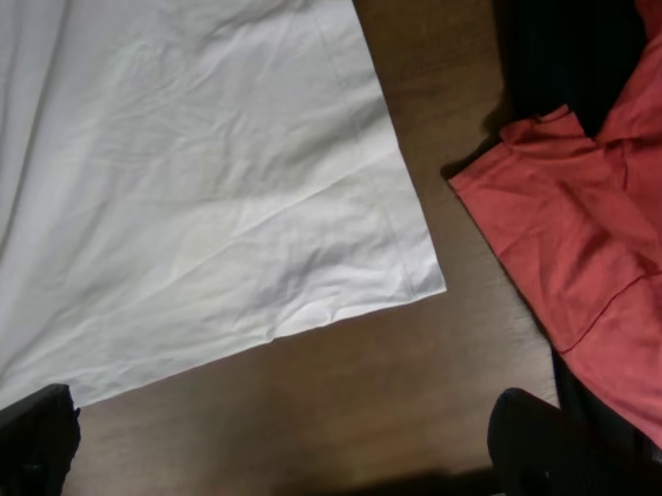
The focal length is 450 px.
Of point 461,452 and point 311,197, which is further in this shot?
point 461,452

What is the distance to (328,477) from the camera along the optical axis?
16.24 inches

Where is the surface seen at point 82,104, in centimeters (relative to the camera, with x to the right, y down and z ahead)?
(-19.1, -11.1, 32.4)

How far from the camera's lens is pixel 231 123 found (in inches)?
12.82

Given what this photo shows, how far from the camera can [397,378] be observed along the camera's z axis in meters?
0.381

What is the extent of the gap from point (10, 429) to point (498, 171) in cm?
31.3

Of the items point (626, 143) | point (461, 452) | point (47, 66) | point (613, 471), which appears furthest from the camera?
point (461, 452)

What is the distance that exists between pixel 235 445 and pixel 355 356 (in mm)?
147

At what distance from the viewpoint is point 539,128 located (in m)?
0.295

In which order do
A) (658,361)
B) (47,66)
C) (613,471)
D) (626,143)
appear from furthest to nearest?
1. (658,361)
2. (47,66)
3. (626,143)
4. (613,471)

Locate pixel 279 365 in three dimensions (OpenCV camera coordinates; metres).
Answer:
(-0.045, 0.101, 0.383)

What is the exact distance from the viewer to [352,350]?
37.5cm

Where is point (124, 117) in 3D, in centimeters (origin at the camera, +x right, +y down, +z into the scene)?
(-15.8, -10.0, 32.7)

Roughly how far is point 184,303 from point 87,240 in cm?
9.7

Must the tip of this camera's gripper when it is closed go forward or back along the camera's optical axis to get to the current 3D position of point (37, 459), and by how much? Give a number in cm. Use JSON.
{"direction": "back", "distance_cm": 1.9}

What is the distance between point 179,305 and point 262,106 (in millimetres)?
177

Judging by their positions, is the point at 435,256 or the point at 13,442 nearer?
the point at 13,442

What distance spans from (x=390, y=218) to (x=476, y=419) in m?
0.189

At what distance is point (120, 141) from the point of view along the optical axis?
1.087 feet

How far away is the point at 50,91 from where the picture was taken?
12.69 inches

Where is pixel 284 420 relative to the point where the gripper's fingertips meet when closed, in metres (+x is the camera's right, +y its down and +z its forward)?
(-0.031, 0.120, 0.304)

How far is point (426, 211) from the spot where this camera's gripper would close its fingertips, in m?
0.267

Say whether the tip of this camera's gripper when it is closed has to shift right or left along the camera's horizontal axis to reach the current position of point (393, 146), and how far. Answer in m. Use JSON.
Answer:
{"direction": "right", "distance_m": 0.055}

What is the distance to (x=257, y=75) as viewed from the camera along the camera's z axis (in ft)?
1.037

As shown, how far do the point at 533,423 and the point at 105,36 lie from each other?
356mm

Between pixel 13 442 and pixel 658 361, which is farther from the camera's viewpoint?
pixel 658 361

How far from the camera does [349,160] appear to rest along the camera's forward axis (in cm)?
33.0
